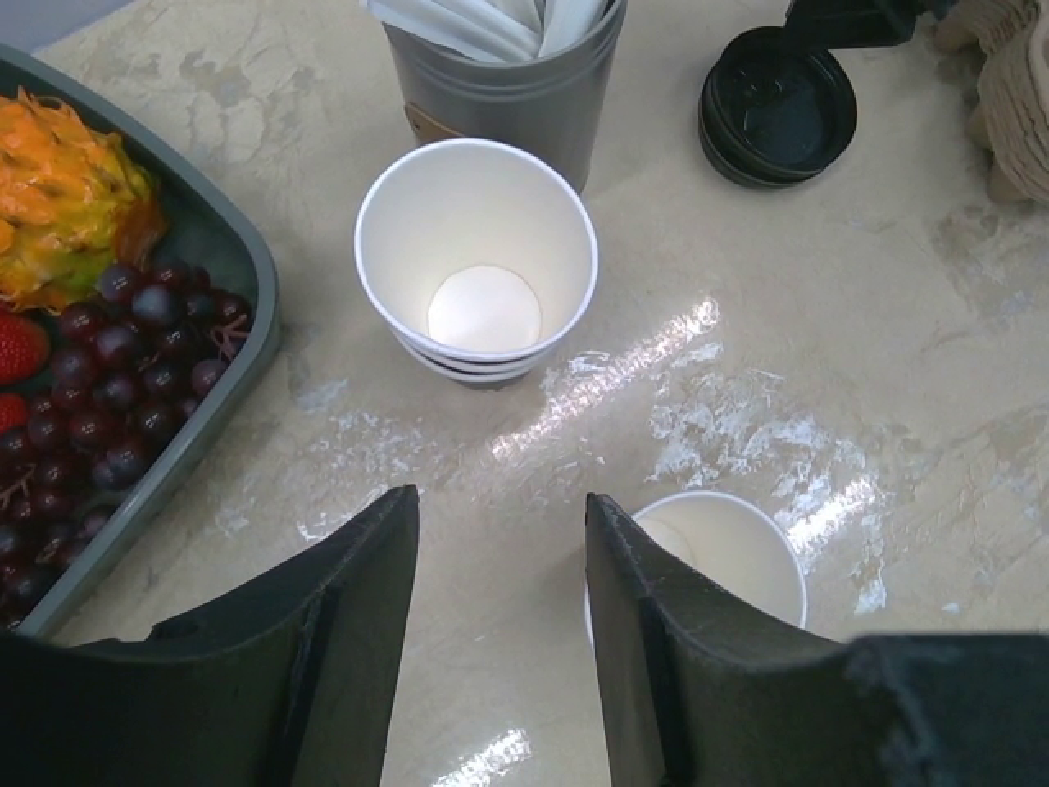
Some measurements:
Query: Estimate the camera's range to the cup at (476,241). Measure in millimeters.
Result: Around 310 mm
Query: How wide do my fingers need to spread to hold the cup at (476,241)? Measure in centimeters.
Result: Around 9.3 cm
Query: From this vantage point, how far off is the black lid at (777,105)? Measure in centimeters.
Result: Around 38.4 cm
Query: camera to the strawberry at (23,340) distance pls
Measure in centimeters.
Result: Around 33.1 cm
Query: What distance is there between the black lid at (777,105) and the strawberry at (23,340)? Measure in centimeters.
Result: Around 44.3 cm
